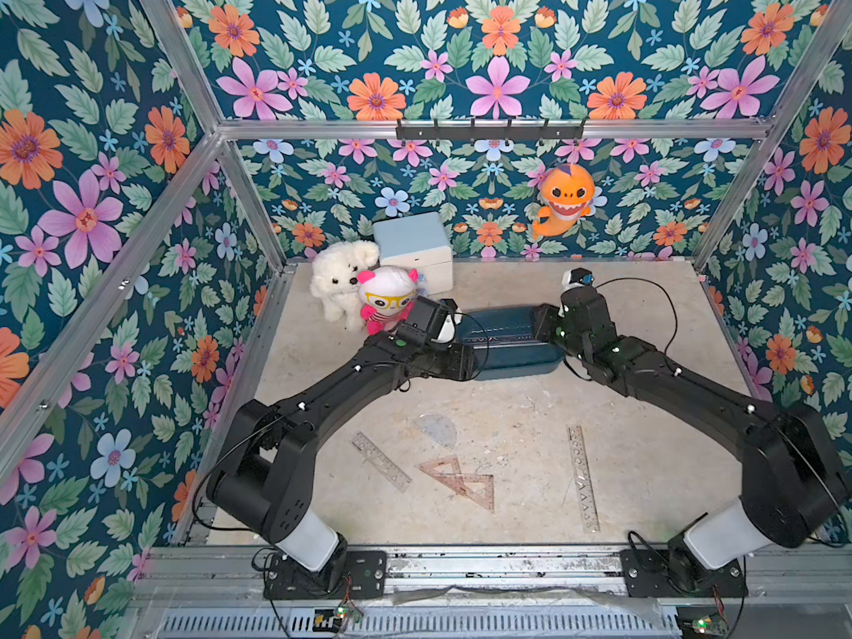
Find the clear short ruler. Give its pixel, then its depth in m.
(398, 478), 0.860 m
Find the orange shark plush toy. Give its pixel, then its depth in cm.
(568, 189), 98.3 cm
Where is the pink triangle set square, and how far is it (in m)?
(455, 479), 0.857 m
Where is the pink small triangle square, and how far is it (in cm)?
(480, 489), 84.7 cm
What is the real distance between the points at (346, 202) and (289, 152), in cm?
17.5
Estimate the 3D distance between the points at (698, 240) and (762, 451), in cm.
91.0
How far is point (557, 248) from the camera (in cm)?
124.2
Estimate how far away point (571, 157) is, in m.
1.022
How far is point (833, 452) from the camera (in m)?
0.464
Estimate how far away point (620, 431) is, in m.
0.924
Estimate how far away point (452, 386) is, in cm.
98.4
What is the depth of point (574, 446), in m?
0.896
